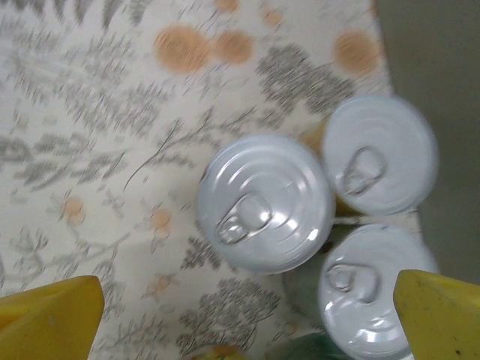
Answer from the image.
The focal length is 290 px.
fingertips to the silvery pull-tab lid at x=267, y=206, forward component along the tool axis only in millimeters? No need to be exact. 65 millimetres.
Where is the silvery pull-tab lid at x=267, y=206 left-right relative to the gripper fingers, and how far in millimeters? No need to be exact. Right 11 millimetres.
